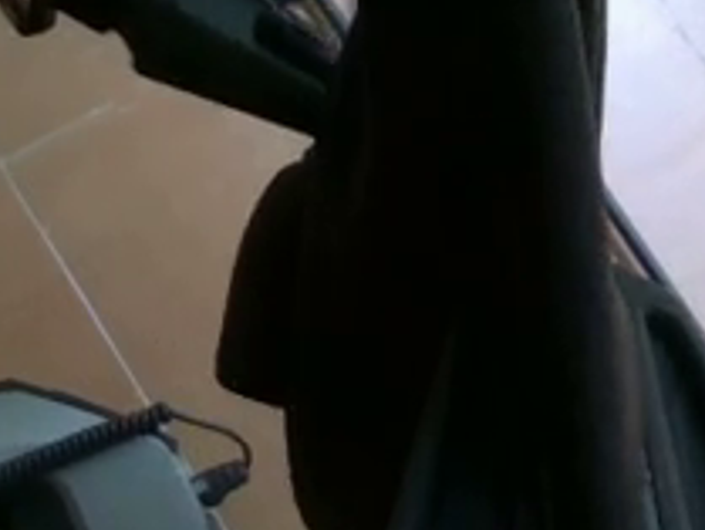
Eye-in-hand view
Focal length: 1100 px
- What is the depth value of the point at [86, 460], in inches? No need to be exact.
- roughly 38in
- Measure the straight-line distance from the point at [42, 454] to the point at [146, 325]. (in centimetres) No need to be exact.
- roughly 34cm
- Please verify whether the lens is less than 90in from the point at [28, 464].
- yes
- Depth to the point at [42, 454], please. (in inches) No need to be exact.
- roughly 38in
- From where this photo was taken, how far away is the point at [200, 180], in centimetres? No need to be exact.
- roughly 135cm
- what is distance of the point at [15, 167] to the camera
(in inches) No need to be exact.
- roughly 53in
